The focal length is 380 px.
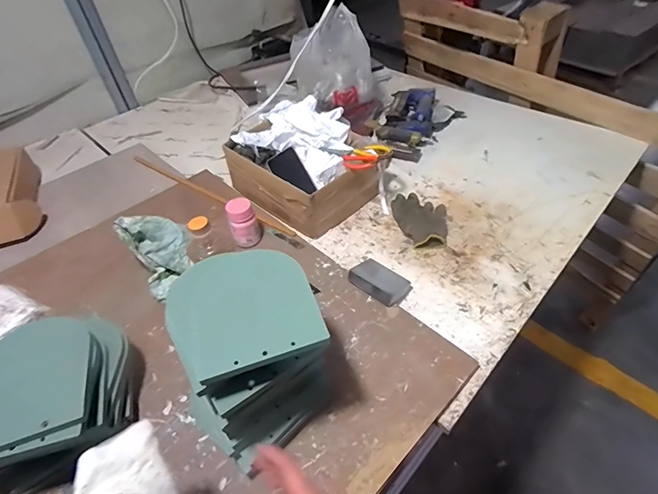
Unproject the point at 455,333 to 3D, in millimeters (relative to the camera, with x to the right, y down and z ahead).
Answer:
(223, 151, 656)

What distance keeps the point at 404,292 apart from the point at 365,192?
28.8 cm

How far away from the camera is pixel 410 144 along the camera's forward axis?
43.32 inches

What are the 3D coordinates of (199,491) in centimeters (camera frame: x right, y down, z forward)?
(-17.1, 32.4, 49.8)

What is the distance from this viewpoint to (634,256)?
1288mm

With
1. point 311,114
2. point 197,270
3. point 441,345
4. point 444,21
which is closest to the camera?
point 197,270

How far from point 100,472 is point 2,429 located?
21.5 cm

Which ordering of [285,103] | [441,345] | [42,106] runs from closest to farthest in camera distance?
[441,345]
[285,103]
[42,106]

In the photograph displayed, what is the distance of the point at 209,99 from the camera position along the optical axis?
1.459m

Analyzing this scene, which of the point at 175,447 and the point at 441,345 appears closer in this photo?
the point at 175,447

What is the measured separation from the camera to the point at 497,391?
150.4 centimetres

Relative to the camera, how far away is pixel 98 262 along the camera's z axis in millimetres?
810

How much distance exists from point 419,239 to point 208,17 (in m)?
1.317

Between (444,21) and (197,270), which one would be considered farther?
(444,21)

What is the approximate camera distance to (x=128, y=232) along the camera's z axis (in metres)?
0.742

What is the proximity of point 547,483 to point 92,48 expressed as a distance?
7.037 feet

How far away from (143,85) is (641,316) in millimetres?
2277

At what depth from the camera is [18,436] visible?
43.4cm

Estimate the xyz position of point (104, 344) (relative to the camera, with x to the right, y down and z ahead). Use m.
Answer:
(-0.324, 0.140, 0.546)

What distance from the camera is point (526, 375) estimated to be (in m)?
1.457

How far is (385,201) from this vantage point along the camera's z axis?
36.32 inches

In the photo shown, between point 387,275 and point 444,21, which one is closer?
point 387,275

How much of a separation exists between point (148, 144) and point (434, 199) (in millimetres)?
903
